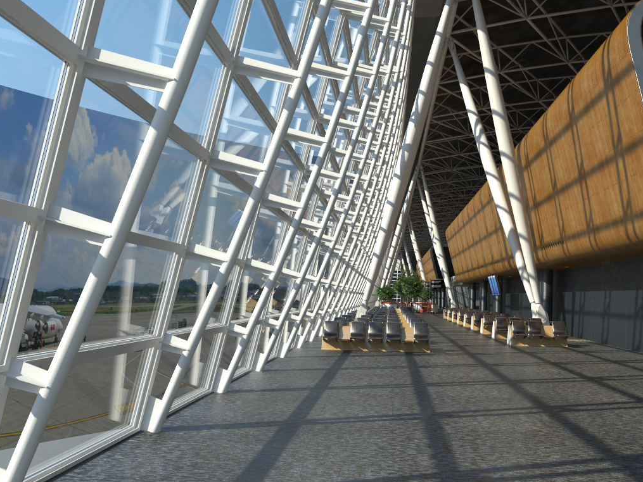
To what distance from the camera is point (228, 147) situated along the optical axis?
24.3 ft

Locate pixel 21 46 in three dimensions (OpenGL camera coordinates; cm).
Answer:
(-180, 116, -350)

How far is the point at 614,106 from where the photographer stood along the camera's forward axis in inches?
556

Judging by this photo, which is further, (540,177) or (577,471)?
(540,177)

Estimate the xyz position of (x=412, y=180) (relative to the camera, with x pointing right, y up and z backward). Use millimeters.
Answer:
(8871, 5782, -55276)

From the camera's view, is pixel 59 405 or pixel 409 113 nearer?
pixel 59 405

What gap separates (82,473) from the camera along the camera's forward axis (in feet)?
15.9

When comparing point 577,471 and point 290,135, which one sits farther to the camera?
point 290,135

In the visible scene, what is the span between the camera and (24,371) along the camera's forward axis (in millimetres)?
3841

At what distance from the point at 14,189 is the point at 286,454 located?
3536mm

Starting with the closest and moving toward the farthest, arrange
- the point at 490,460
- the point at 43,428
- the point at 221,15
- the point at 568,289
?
the point at 43,428 < the point at 490,460 < the point at 221,15 < the point at 568,289

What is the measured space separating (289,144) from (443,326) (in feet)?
76.2

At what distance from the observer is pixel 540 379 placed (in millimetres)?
11124

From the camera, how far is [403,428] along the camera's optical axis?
6.76 meters

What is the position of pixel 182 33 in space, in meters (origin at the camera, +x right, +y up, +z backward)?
(-1.31, 1.93, -5.48)

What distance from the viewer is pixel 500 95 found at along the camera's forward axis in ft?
74.7

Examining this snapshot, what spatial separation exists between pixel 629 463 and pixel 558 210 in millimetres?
15650

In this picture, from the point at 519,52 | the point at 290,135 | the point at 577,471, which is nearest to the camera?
the point at 577,471

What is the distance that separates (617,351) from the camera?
58.0 feet

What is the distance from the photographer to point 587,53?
1511 inches

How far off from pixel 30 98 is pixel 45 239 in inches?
37.3

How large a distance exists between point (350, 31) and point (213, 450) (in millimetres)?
10771

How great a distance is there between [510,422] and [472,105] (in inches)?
895
